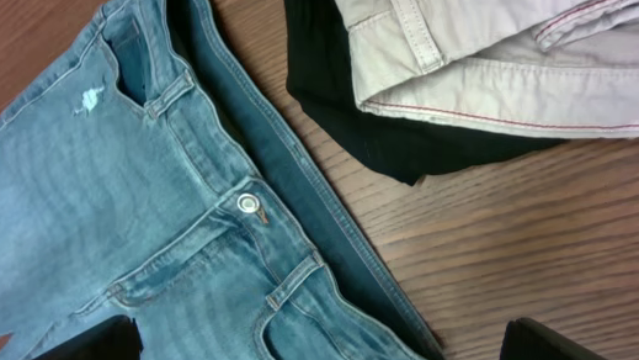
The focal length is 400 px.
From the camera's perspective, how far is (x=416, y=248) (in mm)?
275

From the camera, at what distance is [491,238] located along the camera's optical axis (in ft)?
0.850

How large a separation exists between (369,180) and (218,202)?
0.111 m

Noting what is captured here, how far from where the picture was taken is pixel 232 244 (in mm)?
297

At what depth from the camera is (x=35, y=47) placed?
1.273ft

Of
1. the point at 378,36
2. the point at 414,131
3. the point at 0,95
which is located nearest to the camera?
the point at 378,36

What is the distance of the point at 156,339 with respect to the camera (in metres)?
0.322

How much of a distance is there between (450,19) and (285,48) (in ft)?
0.444

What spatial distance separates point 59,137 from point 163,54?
15.2 cm

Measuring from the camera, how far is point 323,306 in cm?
26.6

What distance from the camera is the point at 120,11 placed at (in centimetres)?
32.5

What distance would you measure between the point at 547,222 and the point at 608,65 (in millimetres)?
99

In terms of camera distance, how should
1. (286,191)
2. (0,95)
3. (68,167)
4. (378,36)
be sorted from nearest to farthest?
(378,36), (286,191), (68,167), (0,95)

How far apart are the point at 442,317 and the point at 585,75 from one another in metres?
0.170

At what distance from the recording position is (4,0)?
0.399 metres

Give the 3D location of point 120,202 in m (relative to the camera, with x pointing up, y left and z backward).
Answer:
(-0.020, 0.170, -0.339)

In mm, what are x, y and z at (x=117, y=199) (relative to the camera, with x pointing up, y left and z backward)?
(-16, 173, -341)

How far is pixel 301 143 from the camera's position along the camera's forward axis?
0.943ft

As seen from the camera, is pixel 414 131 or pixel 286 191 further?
pixel 286 191

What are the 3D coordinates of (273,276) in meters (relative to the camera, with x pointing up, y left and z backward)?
(-0.069, 0.032, -0.283)

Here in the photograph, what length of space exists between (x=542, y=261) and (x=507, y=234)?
2.6 centimetres

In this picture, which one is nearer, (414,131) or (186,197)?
(414,131)

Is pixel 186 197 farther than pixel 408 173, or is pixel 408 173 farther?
pixel 186 197
